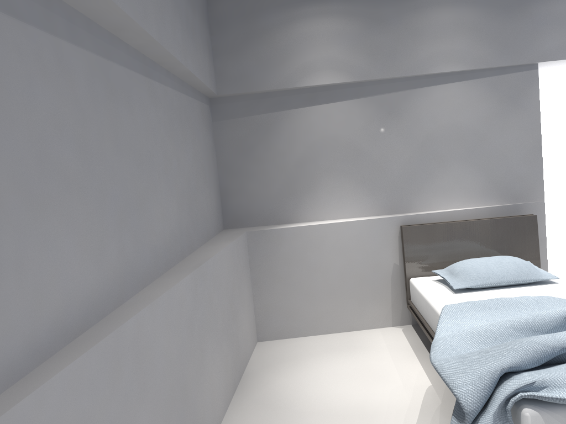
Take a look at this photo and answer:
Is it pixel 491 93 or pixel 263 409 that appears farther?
pixel 491 93

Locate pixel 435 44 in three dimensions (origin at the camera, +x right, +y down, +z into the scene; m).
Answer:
(1.20, -1.32, 3.86)

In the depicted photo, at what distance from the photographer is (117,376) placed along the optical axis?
1.58 metres

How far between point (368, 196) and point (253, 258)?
3.53ft

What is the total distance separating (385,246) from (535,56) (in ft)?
6.22

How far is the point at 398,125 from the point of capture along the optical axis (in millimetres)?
3983

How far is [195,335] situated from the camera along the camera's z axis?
2.40 m

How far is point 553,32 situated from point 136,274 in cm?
364

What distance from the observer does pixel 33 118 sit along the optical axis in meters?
1.41

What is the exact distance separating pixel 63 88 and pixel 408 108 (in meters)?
2.97

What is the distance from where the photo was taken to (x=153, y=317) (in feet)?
6.24

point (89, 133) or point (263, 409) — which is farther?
point (263, 409)

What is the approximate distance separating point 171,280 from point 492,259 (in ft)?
7.68

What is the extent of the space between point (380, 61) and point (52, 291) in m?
3.18

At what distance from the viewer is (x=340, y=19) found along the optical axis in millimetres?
3855

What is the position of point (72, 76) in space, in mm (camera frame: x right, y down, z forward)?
(-718, -463, 1673)

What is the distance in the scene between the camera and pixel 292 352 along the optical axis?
3649 millimetres

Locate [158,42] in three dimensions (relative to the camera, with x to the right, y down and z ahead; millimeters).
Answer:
(-575, -785, 2271)

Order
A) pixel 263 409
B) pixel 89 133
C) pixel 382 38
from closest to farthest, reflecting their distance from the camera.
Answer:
pixel 89 133
pixel 263 409
pixel 382 38

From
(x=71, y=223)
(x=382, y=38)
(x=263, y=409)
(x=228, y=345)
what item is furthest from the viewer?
(x=382, y=38)

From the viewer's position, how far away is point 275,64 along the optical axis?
3.90 meters

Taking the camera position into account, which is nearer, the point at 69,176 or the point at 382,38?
the point at 69,176

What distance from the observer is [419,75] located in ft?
12.8
